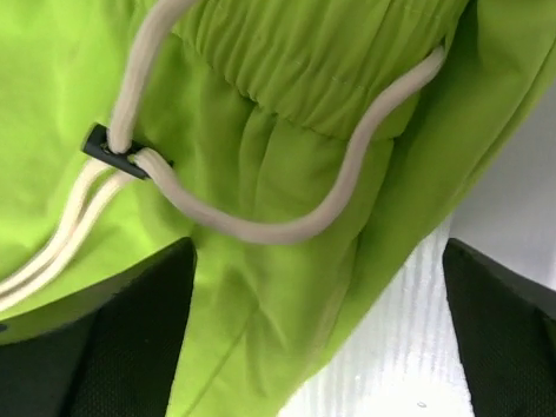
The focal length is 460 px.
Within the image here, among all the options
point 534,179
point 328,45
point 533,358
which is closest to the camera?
point 533,358

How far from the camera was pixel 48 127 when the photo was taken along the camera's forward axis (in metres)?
0.19

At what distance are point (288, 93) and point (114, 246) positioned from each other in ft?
0.40

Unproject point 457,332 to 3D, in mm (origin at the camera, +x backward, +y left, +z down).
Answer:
(-125, -50, 35)

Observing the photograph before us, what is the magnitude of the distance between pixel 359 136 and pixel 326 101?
0.01 metres

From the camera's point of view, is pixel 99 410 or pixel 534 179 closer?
pixel 99 410

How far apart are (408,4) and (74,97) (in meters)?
0.13

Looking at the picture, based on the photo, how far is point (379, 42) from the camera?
103 mm

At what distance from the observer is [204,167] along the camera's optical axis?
0.14m

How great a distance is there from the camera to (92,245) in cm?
20.1

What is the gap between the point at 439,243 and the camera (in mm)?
167

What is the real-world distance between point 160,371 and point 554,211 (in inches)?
5.15

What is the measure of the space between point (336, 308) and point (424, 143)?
6.5 cm

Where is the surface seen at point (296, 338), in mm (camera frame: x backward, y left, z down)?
(-149, -6, 42)

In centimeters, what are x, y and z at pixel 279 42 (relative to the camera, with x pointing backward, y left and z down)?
(-10.7, -0.1, -3.8)

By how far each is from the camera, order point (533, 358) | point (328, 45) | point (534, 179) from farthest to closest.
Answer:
point (534, 179)
point (328, 45)
point (533, 358)

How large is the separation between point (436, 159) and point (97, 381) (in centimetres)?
9.8

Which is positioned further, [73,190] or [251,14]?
[73,190]

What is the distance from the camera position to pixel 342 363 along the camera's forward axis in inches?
8.17

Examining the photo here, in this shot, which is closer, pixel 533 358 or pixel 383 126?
pixel 533 358

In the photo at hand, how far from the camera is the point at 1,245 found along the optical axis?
0.22m

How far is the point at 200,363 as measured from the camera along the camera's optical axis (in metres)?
0.18

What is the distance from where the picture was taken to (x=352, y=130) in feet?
0.38
